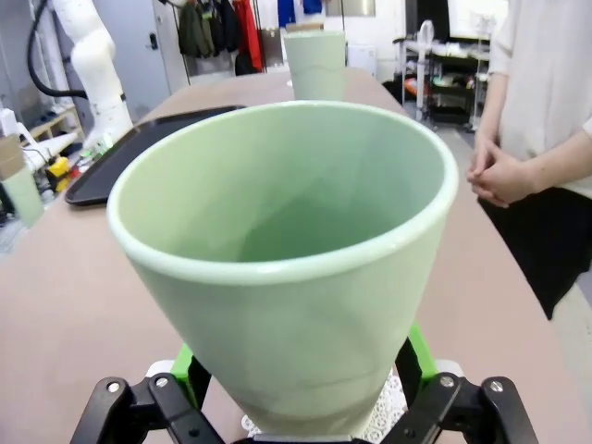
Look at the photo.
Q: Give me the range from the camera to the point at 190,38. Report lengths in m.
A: 3.43m
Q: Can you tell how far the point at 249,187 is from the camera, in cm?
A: 11cm
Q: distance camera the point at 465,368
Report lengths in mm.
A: 181mm
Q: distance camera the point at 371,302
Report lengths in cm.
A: 6cm
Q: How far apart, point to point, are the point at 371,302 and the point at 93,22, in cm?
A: 105cm
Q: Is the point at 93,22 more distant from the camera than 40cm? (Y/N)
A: Y
